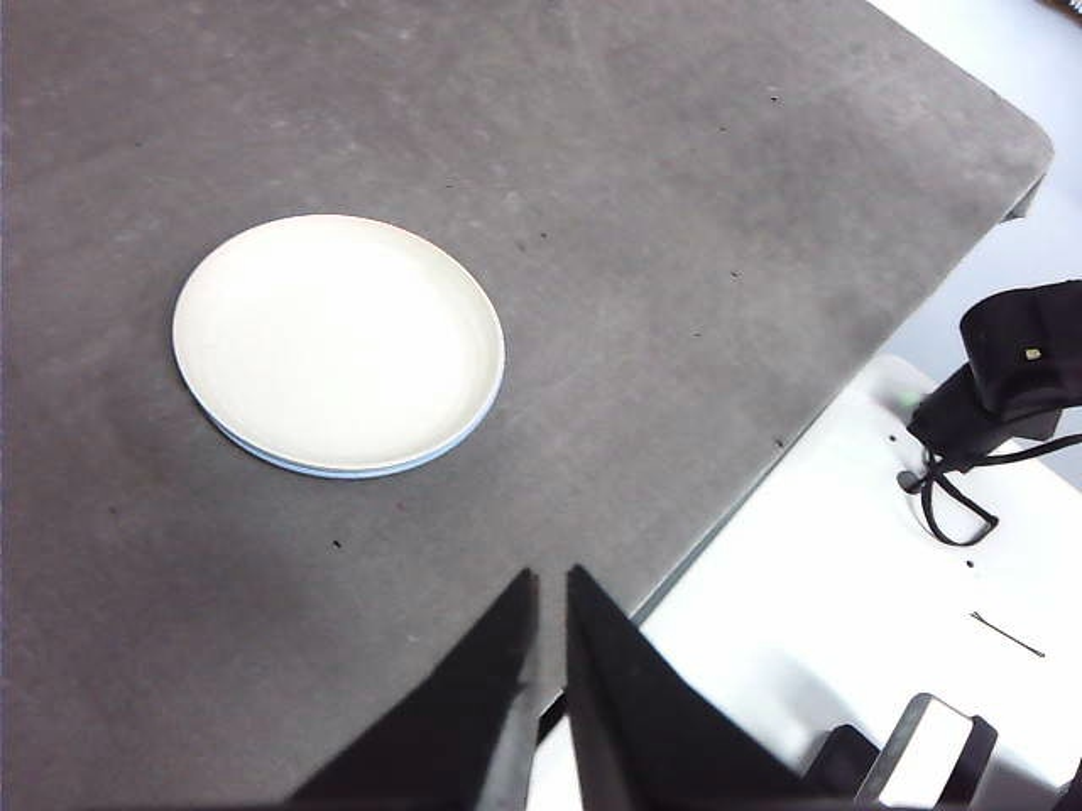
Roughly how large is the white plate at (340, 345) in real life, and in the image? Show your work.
True size ≈ 20.7 cm
Opposite edges: (174, 346), (502, 346)
Size in pixels = 502 - 174 = 328 px
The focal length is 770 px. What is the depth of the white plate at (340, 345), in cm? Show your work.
Depth = focal length · true size / size in pixels = 770 · 20.7 / 328 = 48.6 cm
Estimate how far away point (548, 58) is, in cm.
74.2
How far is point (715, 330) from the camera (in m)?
0.610
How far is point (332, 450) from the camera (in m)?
0.474
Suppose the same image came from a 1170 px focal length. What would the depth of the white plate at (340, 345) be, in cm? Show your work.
Depth = focal length · true size / size in pixels = 1170 · 20.7 / 328 = 73.8 cm
